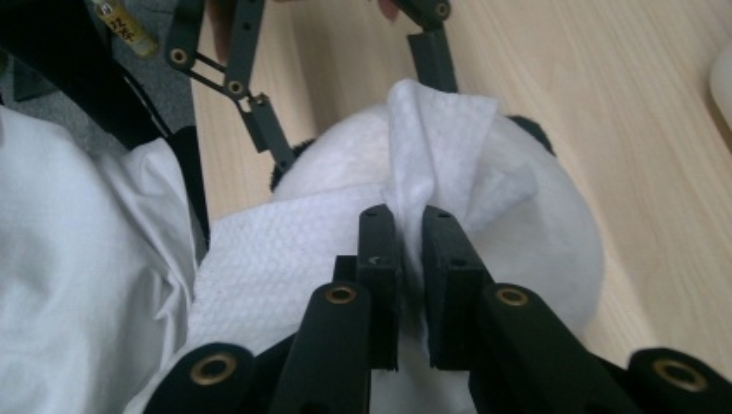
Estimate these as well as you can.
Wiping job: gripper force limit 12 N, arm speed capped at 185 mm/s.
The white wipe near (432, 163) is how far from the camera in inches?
about 4.1 inches

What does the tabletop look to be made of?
It looks like light wood or a wood-grain laminate.

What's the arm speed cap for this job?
185 mm/s

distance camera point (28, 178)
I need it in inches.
about 11.8 inches

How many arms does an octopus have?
Eight

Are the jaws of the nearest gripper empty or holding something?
They're holding a bunched-up part of the white cloth.

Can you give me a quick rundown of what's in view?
A dark gripper is pinching a white cloth over a rounded white plush-looking object with dark fuzzy bits, on a light wood-grain table. Another dark linkage gripper reaches in from the top, with part of a hand near it. White fabric, grey carpet and a bottle with a yellow label are off to the left.

